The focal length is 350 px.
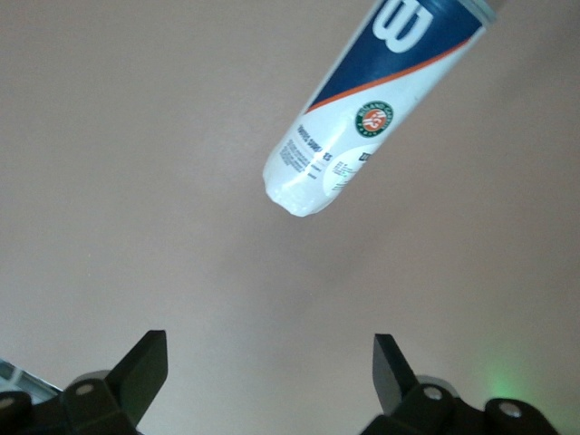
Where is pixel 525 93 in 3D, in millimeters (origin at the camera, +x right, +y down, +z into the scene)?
(196, -108, 294)

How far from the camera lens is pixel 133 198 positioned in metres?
0.46

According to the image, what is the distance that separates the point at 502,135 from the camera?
1.034ft

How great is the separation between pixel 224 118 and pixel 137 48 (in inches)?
4.21

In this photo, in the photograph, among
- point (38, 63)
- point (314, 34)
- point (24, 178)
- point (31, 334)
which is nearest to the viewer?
point (314, 34)

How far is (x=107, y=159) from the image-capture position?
429 mm

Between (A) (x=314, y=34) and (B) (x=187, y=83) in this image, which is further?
(B) (x=187, y=83)

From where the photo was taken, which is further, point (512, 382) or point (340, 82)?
point (512, 382)

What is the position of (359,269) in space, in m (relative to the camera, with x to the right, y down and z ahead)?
(0.082, 0.060, 0.435)

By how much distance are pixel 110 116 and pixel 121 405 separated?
1.199ft

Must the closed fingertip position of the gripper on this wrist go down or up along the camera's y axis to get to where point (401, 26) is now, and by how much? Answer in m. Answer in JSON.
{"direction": "up", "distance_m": 0.189}

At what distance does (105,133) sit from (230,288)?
0.26 metres

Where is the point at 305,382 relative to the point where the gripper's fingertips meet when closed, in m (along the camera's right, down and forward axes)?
(0.033, 0.214, 0.434)

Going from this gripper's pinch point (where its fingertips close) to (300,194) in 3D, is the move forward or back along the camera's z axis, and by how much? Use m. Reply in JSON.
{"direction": "forward", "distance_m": 0.146}

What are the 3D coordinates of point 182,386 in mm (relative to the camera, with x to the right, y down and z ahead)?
(-221, 331, 698)

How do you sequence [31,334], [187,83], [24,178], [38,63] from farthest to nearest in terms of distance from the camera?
[31,334] > [24,178] > [38,63] > [187,83]

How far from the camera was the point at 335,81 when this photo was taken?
26.5 cm

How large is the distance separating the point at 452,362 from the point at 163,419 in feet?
2.17

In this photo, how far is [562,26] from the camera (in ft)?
0.87

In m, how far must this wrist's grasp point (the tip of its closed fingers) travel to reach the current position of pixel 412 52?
0.21

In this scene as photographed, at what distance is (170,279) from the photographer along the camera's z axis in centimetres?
52.6

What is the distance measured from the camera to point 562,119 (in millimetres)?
298

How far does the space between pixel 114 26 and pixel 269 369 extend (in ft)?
1.74

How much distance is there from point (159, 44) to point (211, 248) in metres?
0.25

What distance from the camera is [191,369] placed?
25.79 inches

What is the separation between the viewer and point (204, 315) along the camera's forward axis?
556 mm

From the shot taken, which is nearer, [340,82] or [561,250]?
[340,82]
